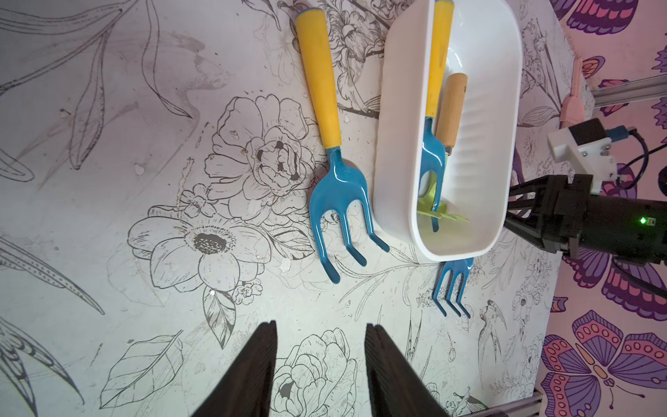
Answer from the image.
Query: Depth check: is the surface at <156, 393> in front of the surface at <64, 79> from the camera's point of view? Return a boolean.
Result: False
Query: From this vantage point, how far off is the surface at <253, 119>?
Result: ~190 mm.
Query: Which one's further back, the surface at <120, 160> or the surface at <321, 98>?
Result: The surface at <321, 98>.
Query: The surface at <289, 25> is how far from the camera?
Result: ~198 mm.
